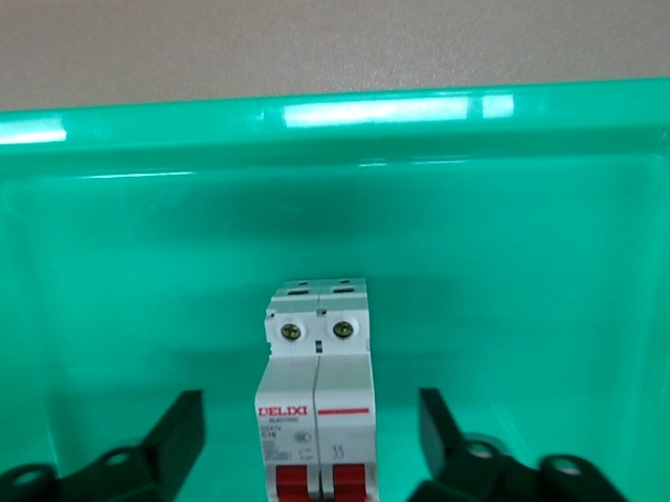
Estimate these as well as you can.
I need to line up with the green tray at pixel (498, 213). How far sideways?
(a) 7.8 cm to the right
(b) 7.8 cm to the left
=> a
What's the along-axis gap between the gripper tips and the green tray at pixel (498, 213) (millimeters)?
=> 11 mm
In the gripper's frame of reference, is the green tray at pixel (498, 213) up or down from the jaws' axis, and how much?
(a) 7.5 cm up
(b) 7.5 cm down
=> a
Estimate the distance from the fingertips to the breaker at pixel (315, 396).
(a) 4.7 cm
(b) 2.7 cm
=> a
